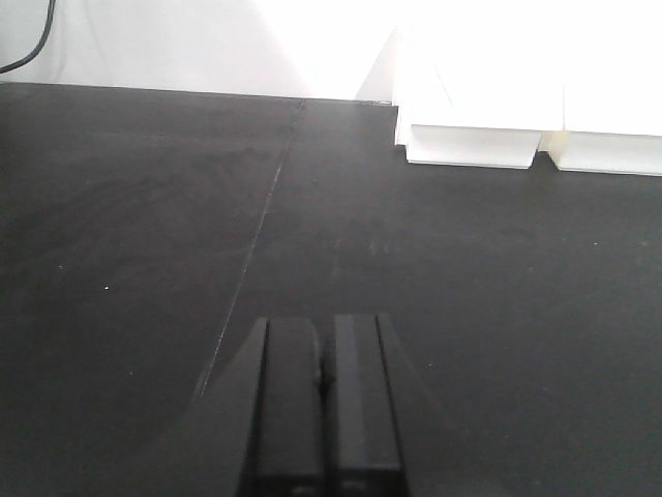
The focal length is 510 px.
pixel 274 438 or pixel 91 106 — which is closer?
pixel 274 438

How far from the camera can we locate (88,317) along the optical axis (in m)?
0.338

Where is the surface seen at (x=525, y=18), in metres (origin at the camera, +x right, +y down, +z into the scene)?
(0.263, -0.265, 0.658)

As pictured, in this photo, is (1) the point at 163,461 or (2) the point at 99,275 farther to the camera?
(2) the point at 99,275

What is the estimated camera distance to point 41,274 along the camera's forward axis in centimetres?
37.5

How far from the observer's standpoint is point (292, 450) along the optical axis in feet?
0.246

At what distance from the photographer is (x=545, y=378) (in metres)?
0.308

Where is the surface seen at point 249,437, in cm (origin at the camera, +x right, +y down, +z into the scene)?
(-1.0, 3.0, 7.3)

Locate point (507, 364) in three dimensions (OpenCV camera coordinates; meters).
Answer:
(0.115, 0.085, 0.315)

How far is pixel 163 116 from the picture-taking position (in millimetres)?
651

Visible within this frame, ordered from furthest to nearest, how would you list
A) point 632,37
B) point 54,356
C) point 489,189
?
point 632,37 → point 489,189 → point 54,356

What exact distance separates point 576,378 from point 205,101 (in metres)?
0.565

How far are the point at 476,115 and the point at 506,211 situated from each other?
10.4cm

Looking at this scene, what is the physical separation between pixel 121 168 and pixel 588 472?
46.9cm

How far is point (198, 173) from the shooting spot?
20.52 inches

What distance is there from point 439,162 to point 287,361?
1.575ft

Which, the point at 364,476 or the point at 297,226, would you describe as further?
the point at 297,226

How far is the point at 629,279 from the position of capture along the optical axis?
0.397m

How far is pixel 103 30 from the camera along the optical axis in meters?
0.713

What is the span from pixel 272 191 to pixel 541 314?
0.259 meters

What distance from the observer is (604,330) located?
0.346 m

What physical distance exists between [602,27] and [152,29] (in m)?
0.592

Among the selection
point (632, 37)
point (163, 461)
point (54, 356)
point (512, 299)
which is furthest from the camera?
point (632, 37)
